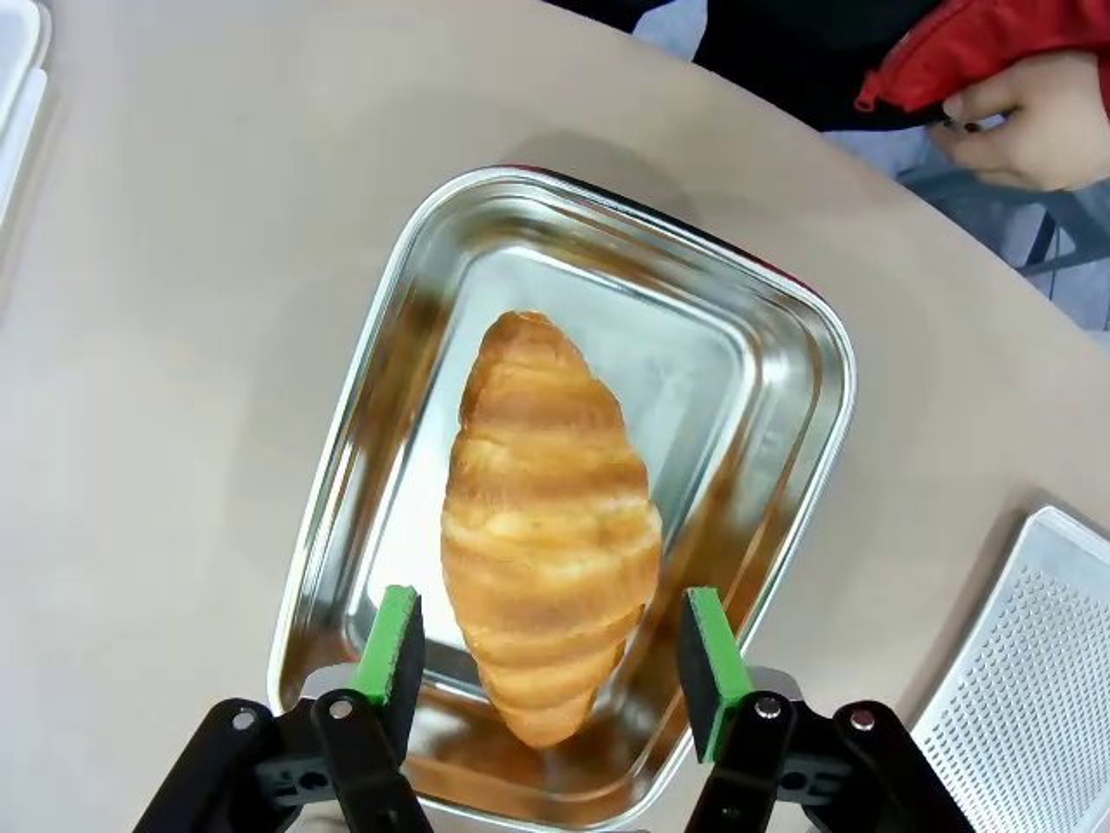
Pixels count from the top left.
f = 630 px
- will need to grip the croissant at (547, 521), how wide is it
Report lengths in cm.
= 6.6
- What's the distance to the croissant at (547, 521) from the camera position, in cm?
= 17.1
